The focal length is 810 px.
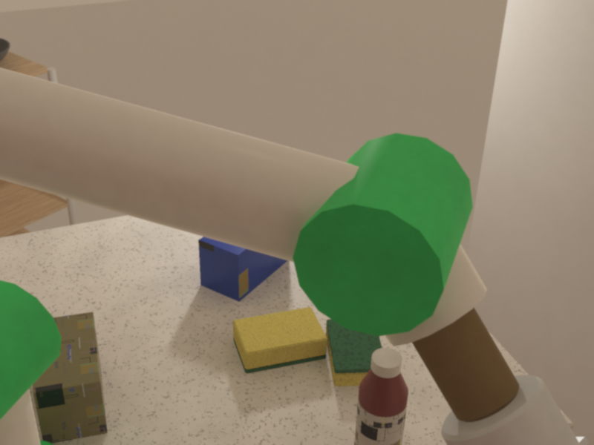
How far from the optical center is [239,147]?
54.7cm

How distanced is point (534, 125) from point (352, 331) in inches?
22.07

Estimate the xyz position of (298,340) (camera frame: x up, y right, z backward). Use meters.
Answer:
(-0.143, 0.001, -0.984)

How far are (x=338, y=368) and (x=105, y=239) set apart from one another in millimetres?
456

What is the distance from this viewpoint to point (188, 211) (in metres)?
0.546

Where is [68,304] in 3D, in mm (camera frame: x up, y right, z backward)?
(-110, -306, -1087)

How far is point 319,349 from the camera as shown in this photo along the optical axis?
99.3cm

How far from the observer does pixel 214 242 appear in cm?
108.2

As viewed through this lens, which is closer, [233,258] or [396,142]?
[396,142]

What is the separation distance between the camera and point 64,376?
2.818 ft

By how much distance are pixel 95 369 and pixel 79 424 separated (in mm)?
64

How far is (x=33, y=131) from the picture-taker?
1.785ft

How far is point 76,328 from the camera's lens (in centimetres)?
92.5

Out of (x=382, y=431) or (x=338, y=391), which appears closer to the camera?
(x=382, y=431)

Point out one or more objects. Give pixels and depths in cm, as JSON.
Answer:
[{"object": "sponge", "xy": [349, 354], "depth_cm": 97.3}, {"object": "bottle", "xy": [382, 401], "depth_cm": 80.3}, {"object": "box", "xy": [72, 384], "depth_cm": 84.9}]

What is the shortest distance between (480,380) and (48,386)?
489 millimetres

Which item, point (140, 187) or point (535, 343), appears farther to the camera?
point (535, 343)

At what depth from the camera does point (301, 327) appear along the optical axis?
1.004 meters
